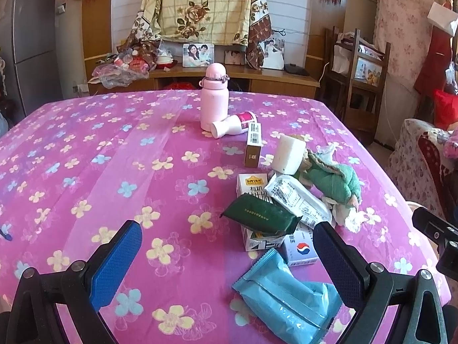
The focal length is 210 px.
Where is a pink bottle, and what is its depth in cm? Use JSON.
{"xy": [214, 93], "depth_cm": 44.4}
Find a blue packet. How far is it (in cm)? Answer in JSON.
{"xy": [299, 311], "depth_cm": 16.5}
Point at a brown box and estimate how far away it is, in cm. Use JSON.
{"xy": [253, 150], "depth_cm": 37.3}
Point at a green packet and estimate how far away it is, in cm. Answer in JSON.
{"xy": [264, 218], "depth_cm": 22.0}
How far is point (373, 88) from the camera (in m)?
1.219
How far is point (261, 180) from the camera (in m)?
0.305
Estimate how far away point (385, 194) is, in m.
0.344
